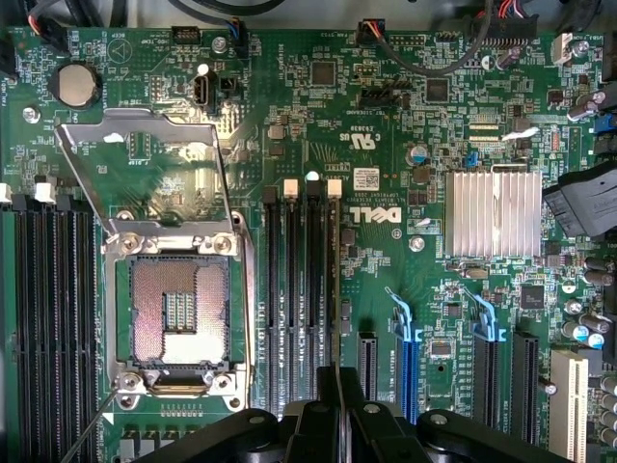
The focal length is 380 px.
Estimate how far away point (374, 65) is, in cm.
19.4
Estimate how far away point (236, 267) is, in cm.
19.6
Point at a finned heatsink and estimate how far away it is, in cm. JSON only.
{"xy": [494, 215], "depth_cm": 18.6}
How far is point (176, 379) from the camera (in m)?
0.197
